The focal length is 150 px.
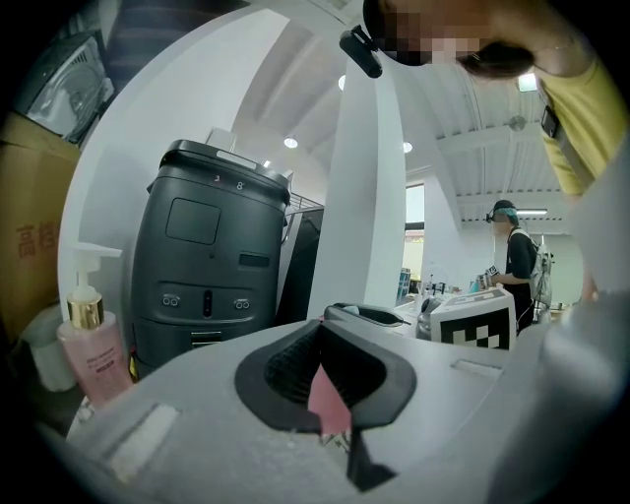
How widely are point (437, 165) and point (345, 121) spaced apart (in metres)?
2.037

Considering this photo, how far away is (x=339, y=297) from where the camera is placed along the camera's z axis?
0.432 meters

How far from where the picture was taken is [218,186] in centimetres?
40.2

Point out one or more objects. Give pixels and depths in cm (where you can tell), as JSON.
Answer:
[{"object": "dark grey machine", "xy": [213, 265], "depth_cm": 40.8}, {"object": "pink pump bottle", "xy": [91, 351]}]

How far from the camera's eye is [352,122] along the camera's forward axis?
49.6 cm

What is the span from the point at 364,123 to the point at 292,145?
529.8 cm

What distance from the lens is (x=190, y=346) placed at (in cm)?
34.5

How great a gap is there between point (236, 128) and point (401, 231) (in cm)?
628.6

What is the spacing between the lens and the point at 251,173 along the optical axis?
434 millimetres

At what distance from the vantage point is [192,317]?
363 millimetres

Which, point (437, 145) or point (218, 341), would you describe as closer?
point (218, 341)

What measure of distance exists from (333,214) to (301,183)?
5.731m

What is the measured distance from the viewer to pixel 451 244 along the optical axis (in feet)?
12.465

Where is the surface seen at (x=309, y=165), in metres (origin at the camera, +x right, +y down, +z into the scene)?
(-0.284, -3.476, 5.643)

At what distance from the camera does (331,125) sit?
3.969 metres

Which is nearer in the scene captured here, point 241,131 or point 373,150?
point 373,150

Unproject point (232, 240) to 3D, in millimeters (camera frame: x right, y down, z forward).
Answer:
(-272, -31, 446)

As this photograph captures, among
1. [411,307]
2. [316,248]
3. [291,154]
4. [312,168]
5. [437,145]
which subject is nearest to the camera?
[316,248]
